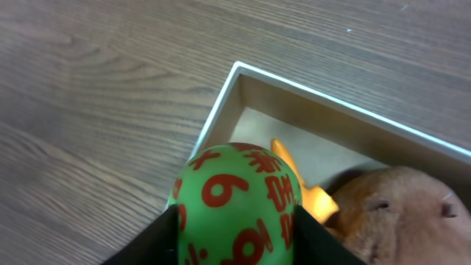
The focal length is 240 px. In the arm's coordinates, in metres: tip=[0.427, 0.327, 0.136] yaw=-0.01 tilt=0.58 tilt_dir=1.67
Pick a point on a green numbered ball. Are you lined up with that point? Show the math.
Green numbered ball: at (236, 194)
Going straight down, the gripper lands at: (232, 219)
Offset right in the picture ~ 0.002 m
Offset up in the picture ~ 0.011 m
Picture right, in the arm's axes = (cos(yaw), sin(yaw)) = (cos(-0.01), sin(-0.01)) = (1.000, -0.010)
Picture up, in the arm's axes = (-sin(yaw), cos(yaw)) = (0.010, 1.000)
Move = offset right * picture right + offset up * picture up = 0.002 * (1.000, -0.010) + 0.011 * (0.010, 1.000) = (0.002, 0.011) m
New position = tip + move = (0.427, 0.327) + (0.002, 0.011) = (0.429, 0.338) m
Distance to move = sqrt(0.002**2 + 0.011**2) = 0.011 m
Lined up (within 0.02 m)? 0.011 < 0.02, so yes
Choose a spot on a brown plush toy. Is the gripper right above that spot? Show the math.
Brown plush toy: at (399, 223)
Going straight down, the gripper lands at: (232, 219)
Offset right in the picture ~ 0.089 m
Offset up in the picture ~ -0.010 m
Picture right, in the arm's axes = (cos(yaw), sin(yaw)) = (cos(-0.01), sin(-0.01)) = (1.000, -0.010)
Picture up, in the arm's axes = (-sin(yaw), cos(yaw)) = (0.010, 1.000)
Move = offset right * picture right + offset up * picture up = 0.089 * (1.000, -0.010) + (-0.010) * (0.010, 1.000) = (0.089, -0.011) m
New position = tip + move = (0.427, 0.327) + (0.089, -0.011) = (0.516, 0.316) m
Distance to move = sqrt(0.089**2 + (-0.011)**2) = 0.090 m
Lined up (within 0.02 m)? 0.090 >= 0.02, so no
